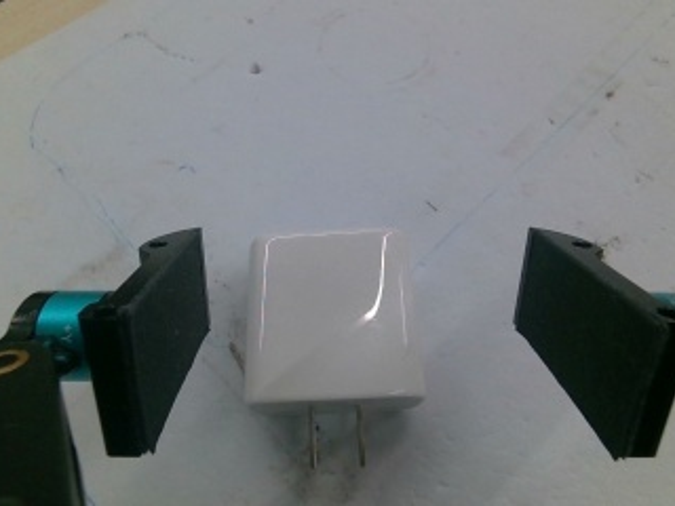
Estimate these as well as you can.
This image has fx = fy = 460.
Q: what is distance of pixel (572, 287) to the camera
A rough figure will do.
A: Estimated at 0.09 metres.
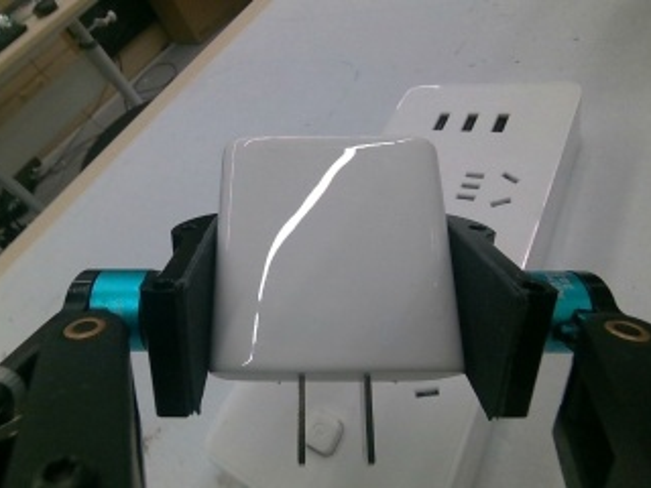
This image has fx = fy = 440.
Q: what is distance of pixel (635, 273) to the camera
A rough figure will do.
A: Estimated at 0.18 metres.
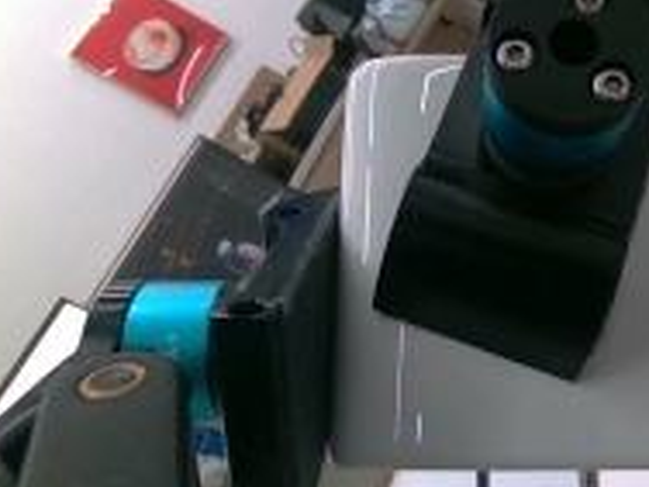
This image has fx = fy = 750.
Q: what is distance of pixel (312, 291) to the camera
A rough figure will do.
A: Estimated at 0.08 metres.
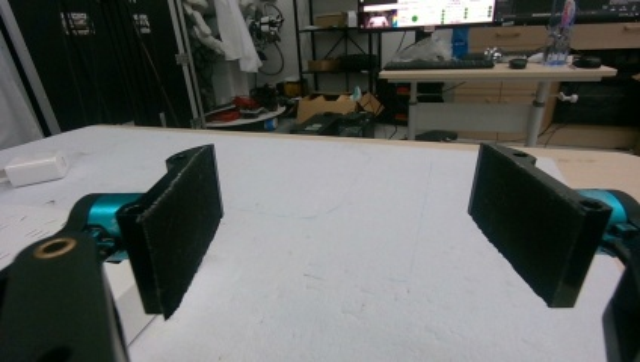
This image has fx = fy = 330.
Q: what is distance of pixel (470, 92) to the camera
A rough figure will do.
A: Estimated at 2.16 metres.
